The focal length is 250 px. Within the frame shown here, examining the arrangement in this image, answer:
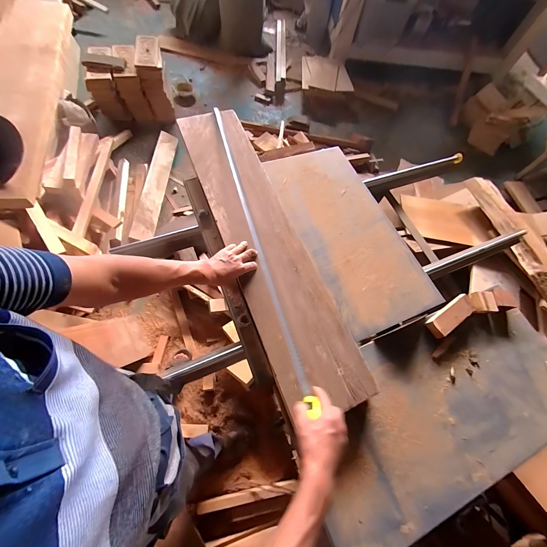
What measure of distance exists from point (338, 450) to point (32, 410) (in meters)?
0.417

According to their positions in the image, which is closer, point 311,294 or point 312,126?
point 311,294

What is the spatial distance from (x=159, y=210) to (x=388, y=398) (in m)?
1.566

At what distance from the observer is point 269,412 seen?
3.929ft

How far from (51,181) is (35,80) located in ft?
2.107

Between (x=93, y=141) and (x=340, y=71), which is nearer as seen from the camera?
(x=93, y=141)

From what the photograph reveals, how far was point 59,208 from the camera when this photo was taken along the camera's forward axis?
1263 mm

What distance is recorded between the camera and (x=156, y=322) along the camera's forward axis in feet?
4.428

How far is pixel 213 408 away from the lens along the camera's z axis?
120.0cm

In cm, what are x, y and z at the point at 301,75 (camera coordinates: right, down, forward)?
(24.6, -174.3, 219.6)

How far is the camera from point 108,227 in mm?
1304

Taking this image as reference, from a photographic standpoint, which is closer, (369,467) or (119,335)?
(369,467)

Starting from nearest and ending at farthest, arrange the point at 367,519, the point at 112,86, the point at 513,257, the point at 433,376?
1. the point at 367,519
2. the point at 433,376
3. the point at 513,257
4. the point at 112,86

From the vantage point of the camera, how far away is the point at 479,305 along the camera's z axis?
74.8 cm

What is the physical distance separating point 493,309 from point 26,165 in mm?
1427

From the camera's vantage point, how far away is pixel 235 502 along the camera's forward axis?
1.014 m

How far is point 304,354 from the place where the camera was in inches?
25.14

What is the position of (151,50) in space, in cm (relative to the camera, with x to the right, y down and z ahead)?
(-80.5, -147.8, 165.3)

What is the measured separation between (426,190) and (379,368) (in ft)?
5.358

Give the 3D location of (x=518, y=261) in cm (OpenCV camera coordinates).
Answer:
(131.6, -6.5, 134.3)

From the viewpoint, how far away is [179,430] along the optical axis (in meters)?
0.507

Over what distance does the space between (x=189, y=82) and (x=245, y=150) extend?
1.708m

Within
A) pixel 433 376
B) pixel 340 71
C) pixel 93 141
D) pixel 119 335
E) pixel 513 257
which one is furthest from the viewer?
pixel 340 71
